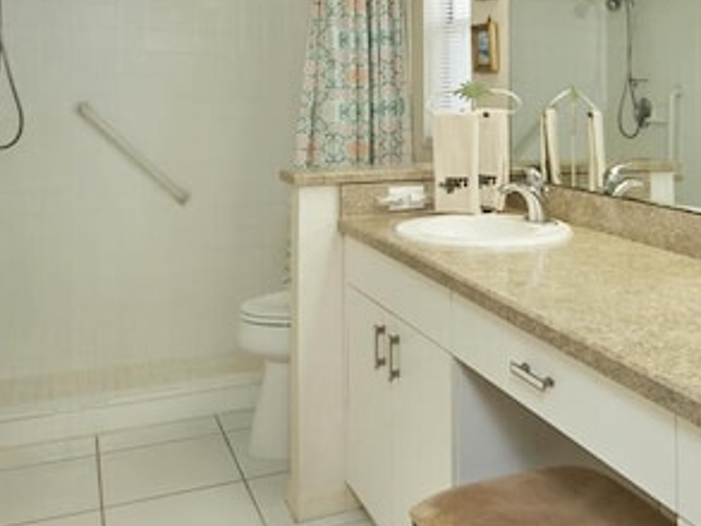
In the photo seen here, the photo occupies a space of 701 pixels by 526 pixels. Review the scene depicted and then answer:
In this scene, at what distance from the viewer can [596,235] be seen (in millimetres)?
2146

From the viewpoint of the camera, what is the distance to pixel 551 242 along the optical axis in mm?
2012

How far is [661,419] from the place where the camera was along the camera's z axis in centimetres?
105

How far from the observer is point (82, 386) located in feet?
12.4

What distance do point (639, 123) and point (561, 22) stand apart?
49 cm

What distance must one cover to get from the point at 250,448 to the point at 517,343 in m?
1.91

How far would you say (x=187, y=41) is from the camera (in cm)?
380

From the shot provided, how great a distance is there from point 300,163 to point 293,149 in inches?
26.3

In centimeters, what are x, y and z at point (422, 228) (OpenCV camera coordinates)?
(19, -9, 221)

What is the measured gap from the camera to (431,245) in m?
1.97

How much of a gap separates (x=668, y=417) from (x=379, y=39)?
93.4 inches

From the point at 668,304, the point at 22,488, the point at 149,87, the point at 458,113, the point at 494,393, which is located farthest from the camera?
the point at 149,87

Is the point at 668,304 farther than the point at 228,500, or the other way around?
the point at 228,500

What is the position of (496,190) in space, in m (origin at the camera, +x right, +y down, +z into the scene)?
(0.44, -0.22, 2.50)

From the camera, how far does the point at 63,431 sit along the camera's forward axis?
339 centimetres

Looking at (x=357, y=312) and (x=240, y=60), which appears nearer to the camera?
(x=357, y=312)

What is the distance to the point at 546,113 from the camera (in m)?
2.49

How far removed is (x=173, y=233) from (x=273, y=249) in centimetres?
44

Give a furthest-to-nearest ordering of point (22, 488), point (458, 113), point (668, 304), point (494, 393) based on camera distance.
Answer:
point (22, 488), point (458, 113), point (494, 393), point (668, 304)

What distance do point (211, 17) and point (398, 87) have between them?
42.4 inches

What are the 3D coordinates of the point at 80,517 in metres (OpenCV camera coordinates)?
(-0.79, 0.76, 2.75)

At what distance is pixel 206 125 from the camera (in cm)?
387
